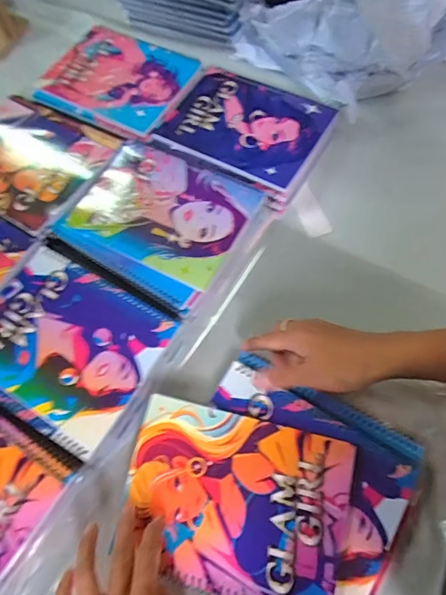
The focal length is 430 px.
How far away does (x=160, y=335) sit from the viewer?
17.40 inches

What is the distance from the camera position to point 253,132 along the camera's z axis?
55.4cm

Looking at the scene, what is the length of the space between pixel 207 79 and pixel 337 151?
0.206 meters

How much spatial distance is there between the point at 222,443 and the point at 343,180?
37.4 centimetres

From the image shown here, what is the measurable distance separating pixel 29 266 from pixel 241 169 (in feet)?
0.900

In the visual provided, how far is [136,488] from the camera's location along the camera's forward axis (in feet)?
1.295

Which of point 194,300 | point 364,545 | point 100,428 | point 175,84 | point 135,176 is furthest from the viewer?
point 175,84

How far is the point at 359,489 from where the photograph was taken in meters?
0.386

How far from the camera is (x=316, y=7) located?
1.706 ft

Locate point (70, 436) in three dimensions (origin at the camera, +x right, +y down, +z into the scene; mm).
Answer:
(-145, 132, 409)

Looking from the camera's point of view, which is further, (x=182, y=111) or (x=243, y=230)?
(x=182, y=111)

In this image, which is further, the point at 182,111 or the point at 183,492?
the point at 182,111

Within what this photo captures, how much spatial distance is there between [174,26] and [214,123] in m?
0.229

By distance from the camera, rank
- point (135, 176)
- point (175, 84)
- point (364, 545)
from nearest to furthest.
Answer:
point (364, 545) → point (135, 176) → point (175, 84)

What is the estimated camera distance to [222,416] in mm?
413

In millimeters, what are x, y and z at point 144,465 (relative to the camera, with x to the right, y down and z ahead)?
(-74, 157, 403)

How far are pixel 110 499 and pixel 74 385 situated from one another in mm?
115

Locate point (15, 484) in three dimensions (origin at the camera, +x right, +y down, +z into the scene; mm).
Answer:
(-190, 171, 392)

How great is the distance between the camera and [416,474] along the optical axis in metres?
0.390

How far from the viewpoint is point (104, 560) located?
0.384 meters

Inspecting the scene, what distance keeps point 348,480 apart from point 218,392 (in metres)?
0.143

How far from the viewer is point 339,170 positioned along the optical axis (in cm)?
57.0

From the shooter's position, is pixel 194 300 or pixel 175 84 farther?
pixel 175 84
